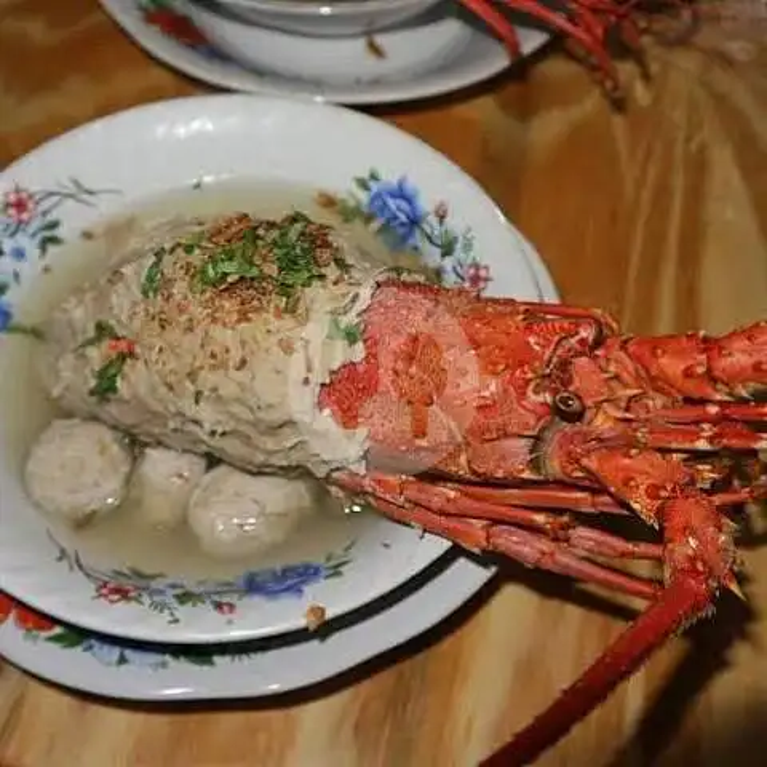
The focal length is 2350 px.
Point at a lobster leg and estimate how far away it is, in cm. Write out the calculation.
Position in the image: (496, 513)
Edge pixels: (336, 478), (662, 558)
Apparent size = √((662 − 336)² + (558 − 478)²) = 336 px
Actual size ≈ 11.9 cm
Distance from the camera = focal length × actual size / apparent size = 2350 × 11.9 / 336 = 83.2 cm
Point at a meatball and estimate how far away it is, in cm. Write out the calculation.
Position in the image: (246, 512)
Edge pixels: (189, 521), (313, 499)
Apparent size = √((313 − 189)² + (521 − 499)²) = 126 px
Actual size ≈ 4.7 cm
Distance from the camera = focal length × actual size / apparent size = 2350 × 4.7 / 126 = 87.7 cm
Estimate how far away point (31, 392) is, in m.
0.910
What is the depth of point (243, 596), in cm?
82.9
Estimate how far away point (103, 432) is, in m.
0.895
